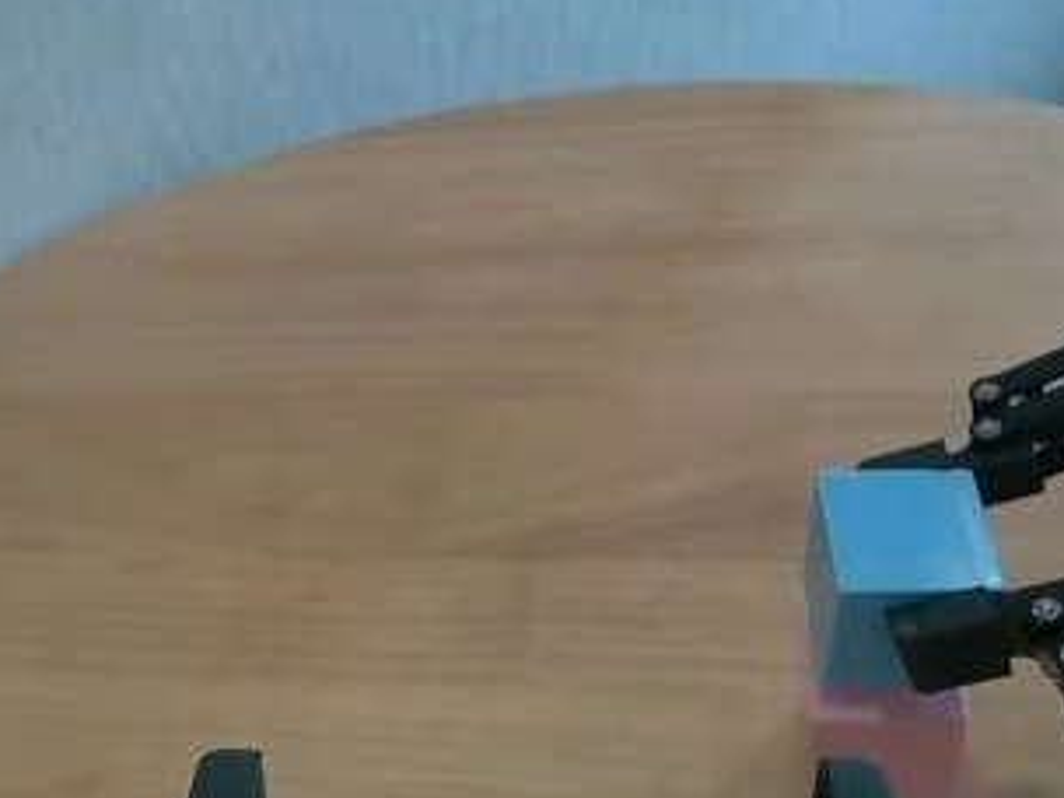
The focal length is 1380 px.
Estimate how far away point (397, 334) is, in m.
0.463
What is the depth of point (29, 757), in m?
0.331
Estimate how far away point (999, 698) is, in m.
0.305
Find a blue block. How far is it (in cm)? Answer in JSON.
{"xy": [901, 537], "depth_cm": 25.7}
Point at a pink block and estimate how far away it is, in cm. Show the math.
Pixel: (908, 733)
Edges: (813, 743), (963, 754)
Apparent span = √((963 - 813)² + (754 - 743)²) = 150 px
Actual span ≈ 2.9 cm
Distance = focal length × actual span / apparent span = 1380 × 2.9 / 150 = 26.7 cm
